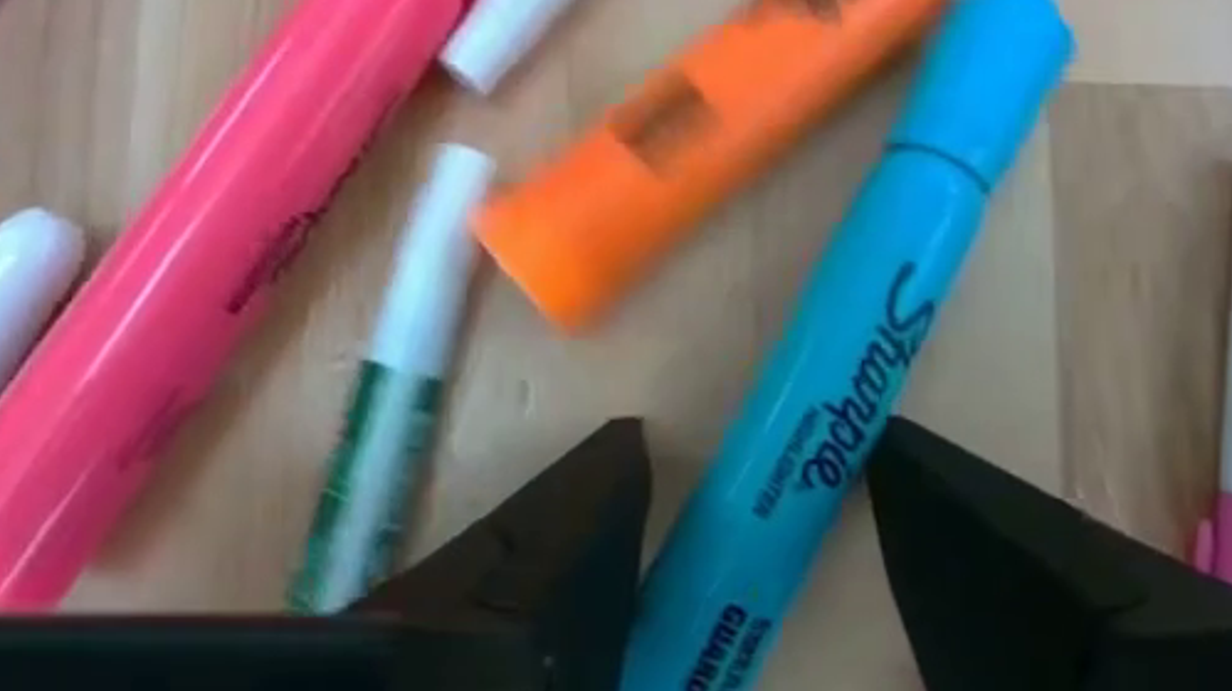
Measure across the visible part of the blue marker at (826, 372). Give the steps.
Actual size ~ 1.6 cm
Edges: (776, 347), (892, 406)
Apparent size = sqrt((892 - 776)**2 + (406 - 347)**2) = 130 px
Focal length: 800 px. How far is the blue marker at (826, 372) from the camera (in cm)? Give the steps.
Depth = focal length * actual size / apparent size = 800 * 1.6 / 130 = 9.8 cm
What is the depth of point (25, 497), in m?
0.09
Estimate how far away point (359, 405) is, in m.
0.10
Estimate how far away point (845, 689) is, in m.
0.10
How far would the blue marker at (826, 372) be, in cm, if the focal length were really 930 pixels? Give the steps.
Depth = focal length * actual size / apparent size = 930 * 1.6 / 130 = 11.4 cm
